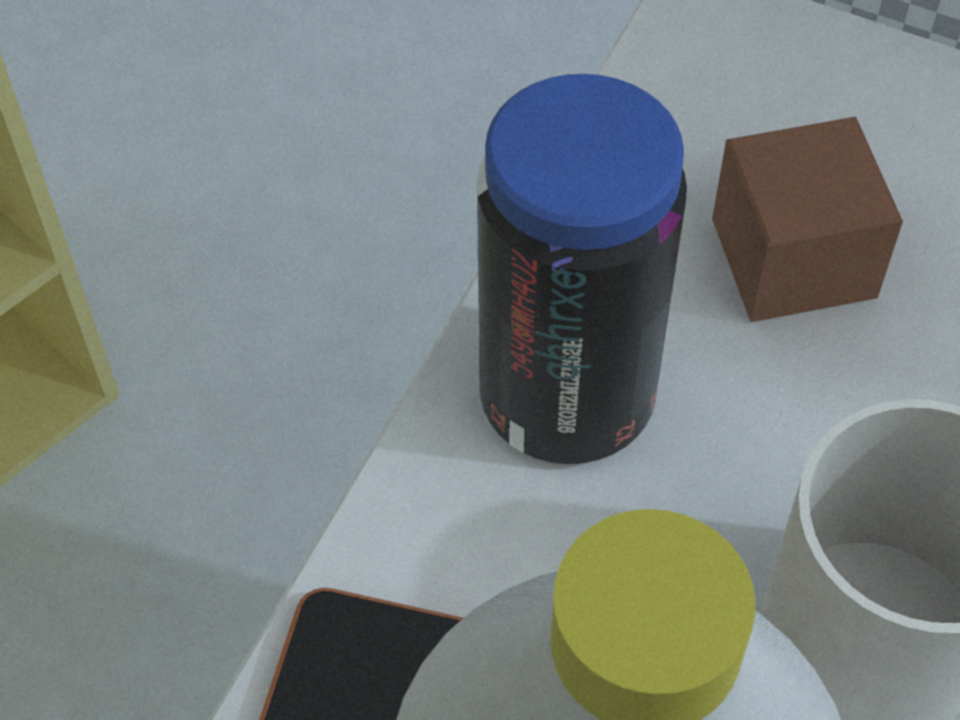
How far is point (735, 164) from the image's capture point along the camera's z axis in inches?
24.99

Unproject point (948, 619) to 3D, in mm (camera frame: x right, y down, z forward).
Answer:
(161, 89, 584)

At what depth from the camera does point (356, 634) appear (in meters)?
0.578

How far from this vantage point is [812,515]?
564 mm

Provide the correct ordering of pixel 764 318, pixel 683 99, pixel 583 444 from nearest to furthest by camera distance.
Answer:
1. pixel 583 444
2. pixel 764 318
3. pixel 683 99

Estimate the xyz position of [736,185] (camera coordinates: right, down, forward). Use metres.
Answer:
(0.096, -0.065, 0.639)

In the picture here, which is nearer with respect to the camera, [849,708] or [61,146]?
[849,708]

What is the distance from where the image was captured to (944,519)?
0.570 metres

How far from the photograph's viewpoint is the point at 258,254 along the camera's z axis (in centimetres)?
176.5

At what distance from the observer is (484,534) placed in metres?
0.607

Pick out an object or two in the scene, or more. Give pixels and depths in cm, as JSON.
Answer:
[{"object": "jar", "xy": [576, 264], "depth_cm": 51.6}]

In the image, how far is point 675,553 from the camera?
0.257m

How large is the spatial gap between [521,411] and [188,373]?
1.132 metres

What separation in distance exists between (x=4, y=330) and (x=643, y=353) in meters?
1.244

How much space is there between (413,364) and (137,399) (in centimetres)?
27.2

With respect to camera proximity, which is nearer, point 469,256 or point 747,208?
point 747,208

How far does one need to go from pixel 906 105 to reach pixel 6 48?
56.07 inches

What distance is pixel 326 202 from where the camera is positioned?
1.801 metres
